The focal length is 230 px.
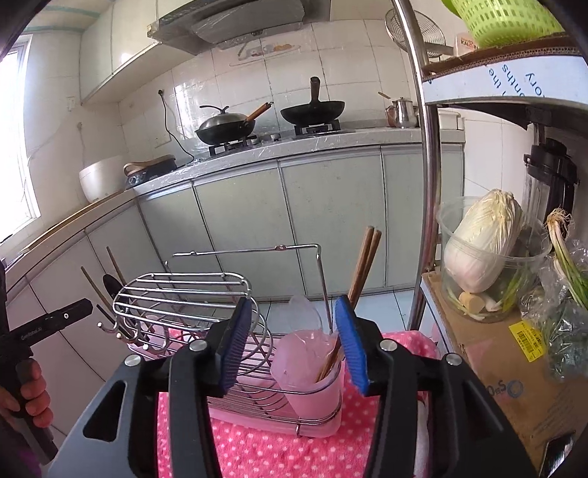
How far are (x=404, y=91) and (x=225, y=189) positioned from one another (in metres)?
1.190

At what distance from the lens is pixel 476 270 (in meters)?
0.265

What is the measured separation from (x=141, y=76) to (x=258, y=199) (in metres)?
1.321

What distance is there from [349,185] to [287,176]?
242 millimetres

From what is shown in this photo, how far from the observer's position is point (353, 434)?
21.5 centimetres

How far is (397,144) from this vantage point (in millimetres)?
753

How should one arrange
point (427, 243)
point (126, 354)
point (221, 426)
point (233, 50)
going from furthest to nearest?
point (233, 50) → point (126, 354) → point (427, 243) → point (221, 426)

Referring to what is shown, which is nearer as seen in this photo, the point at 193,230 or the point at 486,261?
the point at 486,261

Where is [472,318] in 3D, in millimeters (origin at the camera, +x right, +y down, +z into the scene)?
(310, 137, 294)

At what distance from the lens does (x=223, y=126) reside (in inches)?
38.97

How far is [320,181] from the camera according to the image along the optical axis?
2.834 feet

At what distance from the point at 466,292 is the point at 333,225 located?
2.174 ft

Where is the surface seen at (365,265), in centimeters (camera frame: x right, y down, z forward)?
(4.5, 1.6, 13.9)

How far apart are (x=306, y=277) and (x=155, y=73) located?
169.9cm

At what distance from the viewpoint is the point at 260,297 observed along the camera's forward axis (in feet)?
3.882

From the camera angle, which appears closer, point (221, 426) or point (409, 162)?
point (221, 426)

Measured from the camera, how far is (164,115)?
129.1 centimetres

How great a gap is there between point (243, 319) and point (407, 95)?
152.0cm

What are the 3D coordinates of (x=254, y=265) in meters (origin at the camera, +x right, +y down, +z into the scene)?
(-0.186, 0.128, 1.084)

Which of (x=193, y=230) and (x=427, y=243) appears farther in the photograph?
(x=193, y=230)

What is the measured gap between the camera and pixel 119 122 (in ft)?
4.266

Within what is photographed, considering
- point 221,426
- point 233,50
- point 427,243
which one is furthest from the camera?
point 233,50

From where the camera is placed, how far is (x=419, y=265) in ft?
1.517
